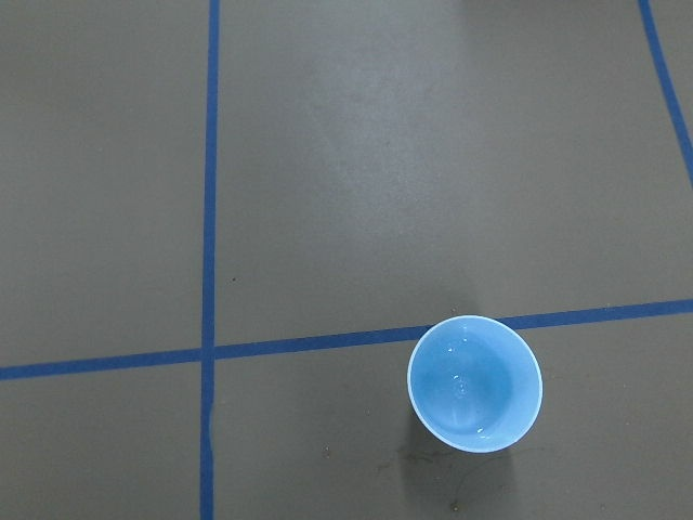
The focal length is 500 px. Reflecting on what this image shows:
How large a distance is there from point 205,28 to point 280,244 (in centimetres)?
24.3

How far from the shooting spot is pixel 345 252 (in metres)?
0.400

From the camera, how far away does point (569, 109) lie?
0.440 meters

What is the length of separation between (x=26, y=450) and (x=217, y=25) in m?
0.401

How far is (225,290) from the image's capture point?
1.285ft

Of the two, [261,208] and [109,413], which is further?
[261,208]

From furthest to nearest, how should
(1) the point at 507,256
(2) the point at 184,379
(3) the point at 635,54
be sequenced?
1. (3) the point at 635,54
2. (1) the point at 507,256
3. (2) the point at 184,379

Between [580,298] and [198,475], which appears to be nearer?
[198,475]

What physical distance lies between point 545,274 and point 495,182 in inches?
3.42

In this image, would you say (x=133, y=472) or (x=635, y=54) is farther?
(x=635, y=54)

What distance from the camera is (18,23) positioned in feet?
1.639

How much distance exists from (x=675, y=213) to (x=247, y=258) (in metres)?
0.346

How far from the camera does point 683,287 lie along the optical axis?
1.248ft

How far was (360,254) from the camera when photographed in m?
0.399

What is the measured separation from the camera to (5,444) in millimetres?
356

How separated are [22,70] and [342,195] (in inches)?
13.34

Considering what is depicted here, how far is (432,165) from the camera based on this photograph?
425 mm

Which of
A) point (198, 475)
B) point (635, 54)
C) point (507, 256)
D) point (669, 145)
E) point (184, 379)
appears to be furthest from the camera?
point (635, 54)

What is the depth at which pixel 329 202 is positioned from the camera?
41.6cm

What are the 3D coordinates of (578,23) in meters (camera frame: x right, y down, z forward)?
(0.220, -0.223, 0.473)

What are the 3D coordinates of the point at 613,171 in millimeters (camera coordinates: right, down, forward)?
(223, -72, 417)

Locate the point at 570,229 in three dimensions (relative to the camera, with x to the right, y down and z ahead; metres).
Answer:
(0.179, -0.023, 0.400)

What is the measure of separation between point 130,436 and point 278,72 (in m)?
0.332
